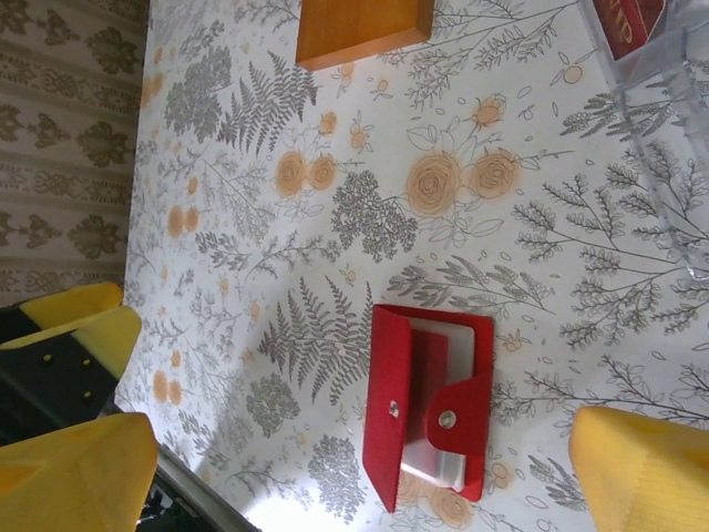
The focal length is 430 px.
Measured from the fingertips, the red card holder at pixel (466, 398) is 16.3 cm away.
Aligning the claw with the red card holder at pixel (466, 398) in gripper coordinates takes 6.0 cm right and 9.7 cm down.
